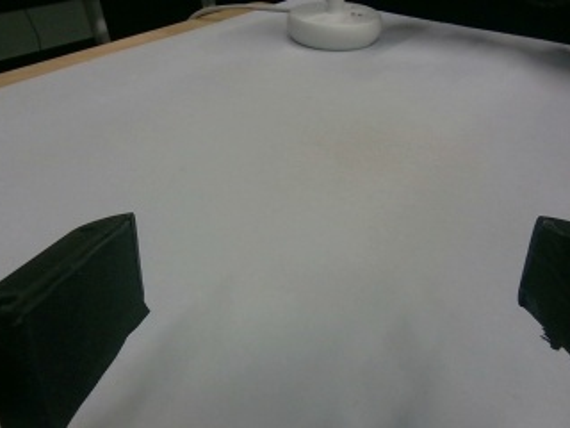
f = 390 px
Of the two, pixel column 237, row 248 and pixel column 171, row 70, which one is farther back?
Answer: pixel column 171, row 70
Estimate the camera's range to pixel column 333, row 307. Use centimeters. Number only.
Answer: 18.5
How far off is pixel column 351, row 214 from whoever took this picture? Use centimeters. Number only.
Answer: 23.6
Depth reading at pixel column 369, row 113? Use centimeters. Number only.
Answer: 33.7
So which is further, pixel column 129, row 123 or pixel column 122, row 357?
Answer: pixel column 129, row 123
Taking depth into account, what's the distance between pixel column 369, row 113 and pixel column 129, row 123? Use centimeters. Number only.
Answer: 20.4
